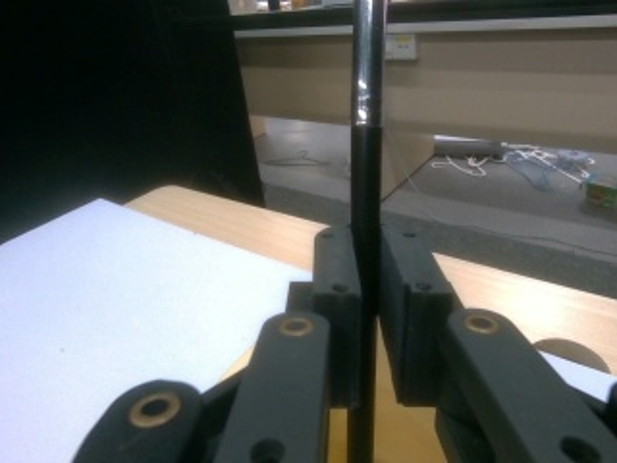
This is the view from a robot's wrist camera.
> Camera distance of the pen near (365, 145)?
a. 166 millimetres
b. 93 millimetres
b.
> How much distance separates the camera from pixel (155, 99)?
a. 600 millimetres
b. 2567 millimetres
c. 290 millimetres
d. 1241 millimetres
d.
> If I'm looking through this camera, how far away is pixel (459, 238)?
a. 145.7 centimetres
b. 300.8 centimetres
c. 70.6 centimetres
a.
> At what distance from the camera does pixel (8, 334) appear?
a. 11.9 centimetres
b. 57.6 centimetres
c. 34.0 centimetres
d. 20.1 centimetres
c.
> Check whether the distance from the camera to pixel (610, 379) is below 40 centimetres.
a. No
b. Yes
b.
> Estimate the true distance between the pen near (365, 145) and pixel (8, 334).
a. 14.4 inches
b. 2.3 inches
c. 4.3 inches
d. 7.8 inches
a.
